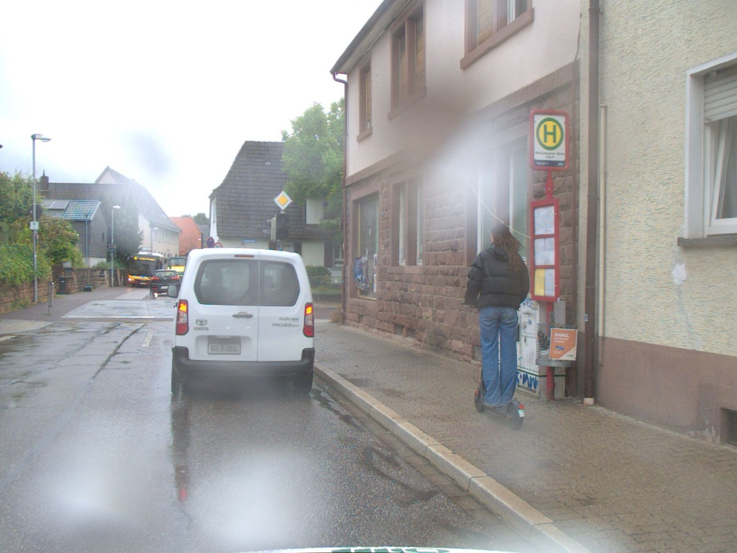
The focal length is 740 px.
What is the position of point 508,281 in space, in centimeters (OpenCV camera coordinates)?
(132, 5, 703)

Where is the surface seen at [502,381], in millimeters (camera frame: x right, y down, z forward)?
(1271, 951, 7111)

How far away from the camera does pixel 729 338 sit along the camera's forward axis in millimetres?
6161

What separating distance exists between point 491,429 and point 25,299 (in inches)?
973

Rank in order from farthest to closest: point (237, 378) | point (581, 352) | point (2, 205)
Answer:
1. point (2, 205)
2. point (237, 378)
3. point (581, 352)

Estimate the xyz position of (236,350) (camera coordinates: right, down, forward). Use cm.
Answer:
(-155, 83, 877)

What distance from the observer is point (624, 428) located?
6.80 meters

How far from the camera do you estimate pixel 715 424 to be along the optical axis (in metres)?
6.27

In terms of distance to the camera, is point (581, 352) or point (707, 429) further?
point (581, 352)

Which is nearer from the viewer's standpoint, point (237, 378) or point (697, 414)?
point (697, 414)

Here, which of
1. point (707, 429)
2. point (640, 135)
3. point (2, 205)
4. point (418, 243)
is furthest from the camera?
point (2, 205)

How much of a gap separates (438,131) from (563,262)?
5.59 metres

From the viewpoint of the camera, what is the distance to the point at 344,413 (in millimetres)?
8550

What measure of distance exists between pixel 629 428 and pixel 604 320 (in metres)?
1.36

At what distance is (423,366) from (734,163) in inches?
230

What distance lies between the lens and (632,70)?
7464 millimetres

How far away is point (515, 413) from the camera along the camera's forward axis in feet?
22.4

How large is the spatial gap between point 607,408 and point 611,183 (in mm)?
2217

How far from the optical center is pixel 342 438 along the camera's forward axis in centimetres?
887

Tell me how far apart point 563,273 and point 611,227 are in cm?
67

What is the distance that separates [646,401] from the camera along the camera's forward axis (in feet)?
23.7

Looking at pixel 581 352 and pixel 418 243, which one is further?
pixel 418 243

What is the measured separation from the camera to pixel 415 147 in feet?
46.1
